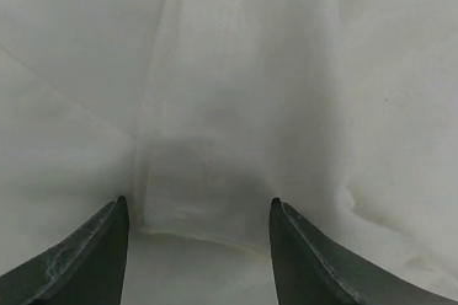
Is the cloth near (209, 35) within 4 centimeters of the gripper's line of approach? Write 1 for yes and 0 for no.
1
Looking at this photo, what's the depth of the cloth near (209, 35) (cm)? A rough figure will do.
about 16 centimeters
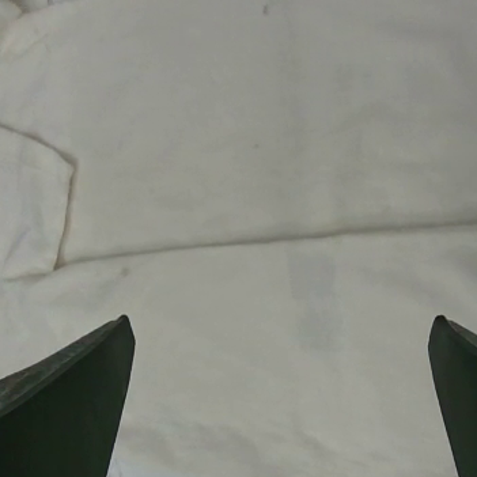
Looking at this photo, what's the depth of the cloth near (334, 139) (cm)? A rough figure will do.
about 29 centimeters
